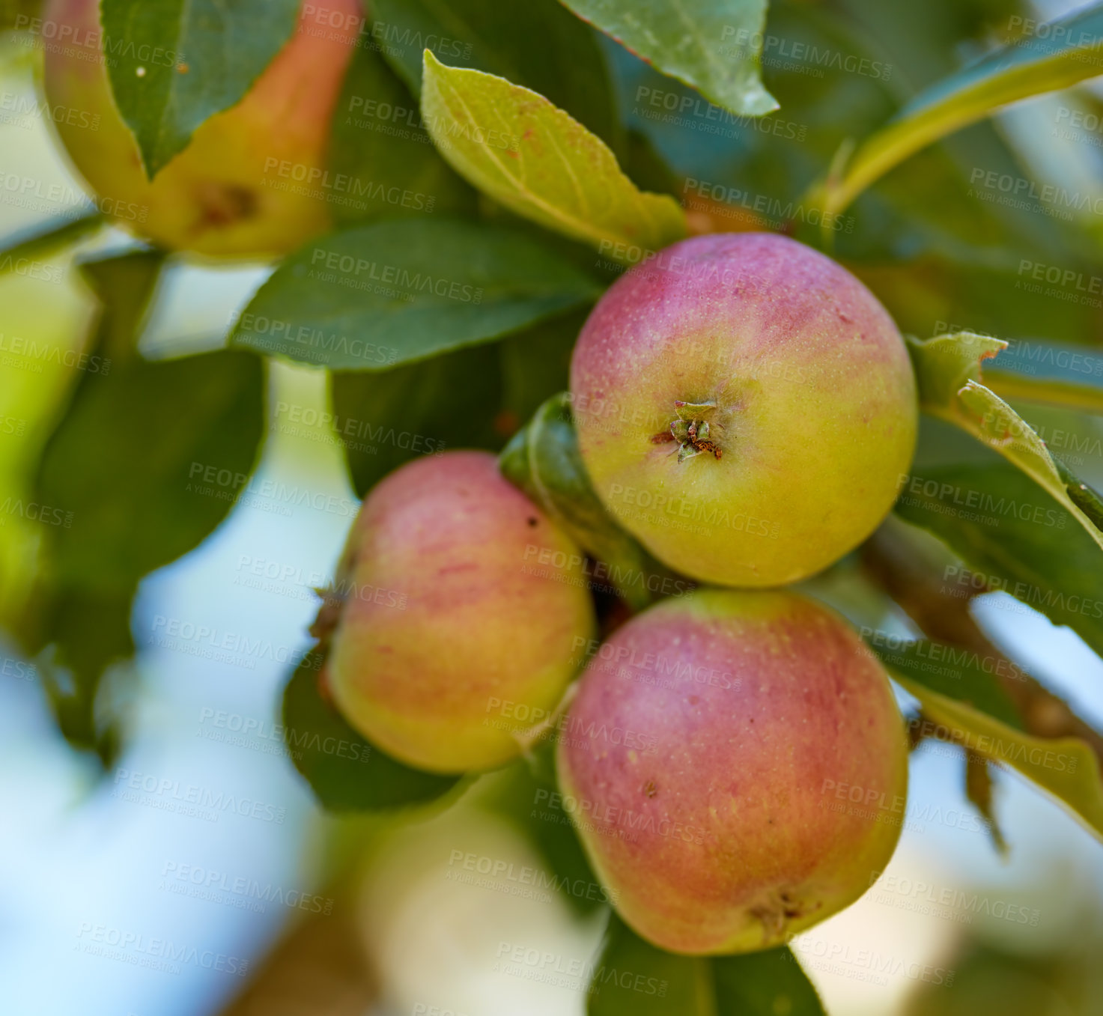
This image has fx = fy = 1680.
more remote of the apple calyx located at <692, 430> and the green leaf located at <405, 295>: green leaf
the apple located at <732, 768> depth from viewpoint (cm): 30.0
width of the apple calyx located at <692, 430> (cm): 1.2
